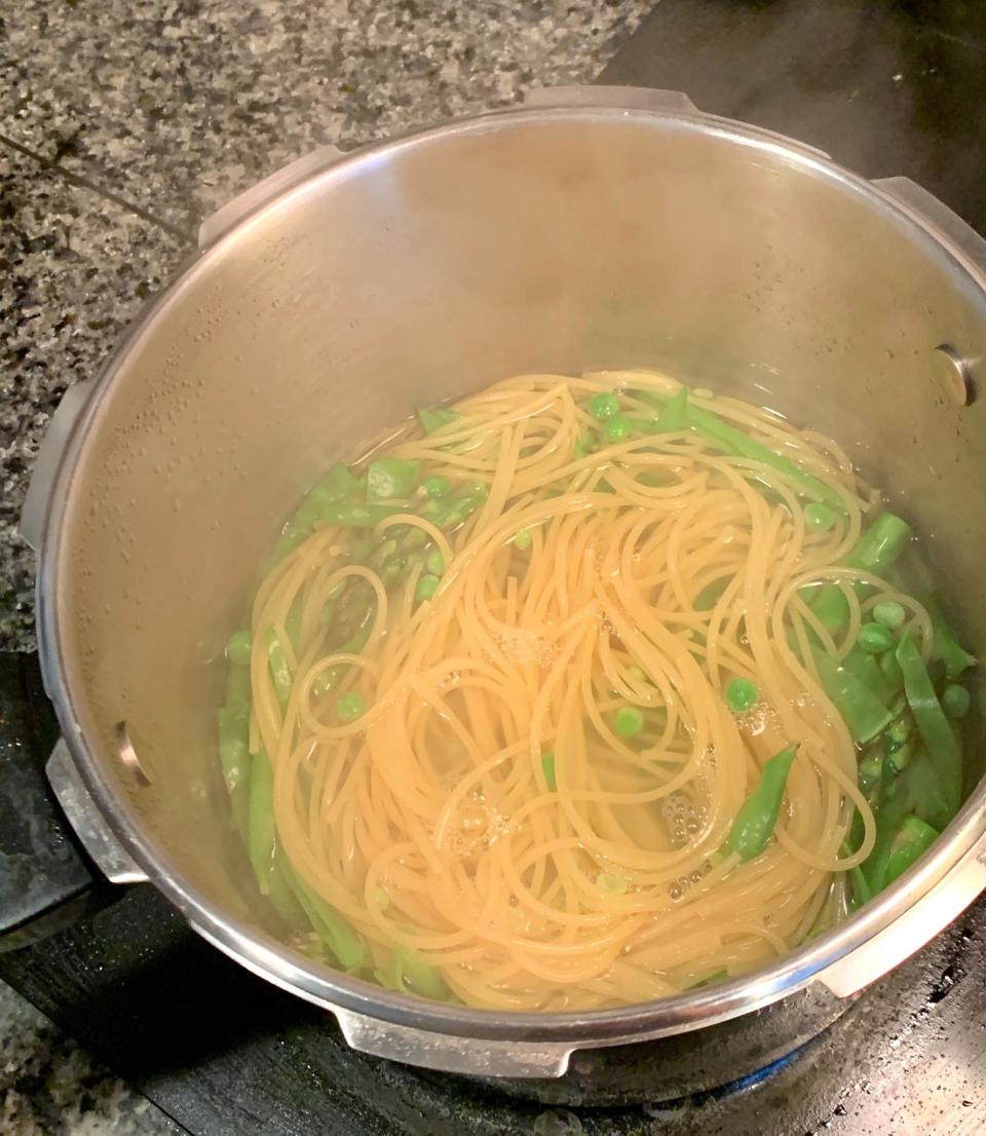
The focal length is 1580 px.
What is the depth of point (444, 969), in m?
0.400
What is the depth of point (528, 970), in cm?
39.7
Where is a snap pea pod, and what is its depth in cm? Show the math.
Position in the image: (751, 450)
Edges: (638, 391), (844, 504)
Apparent size = √((844 - 638)² + (504 - 391)²) = 235 px
Actual size ≈ 7.0 cm
Distance from the camera = focal length × actual size / apparent size = 1580 × 7.0 / 235 = 47.1 cm
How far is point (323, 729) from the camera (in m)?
0.434
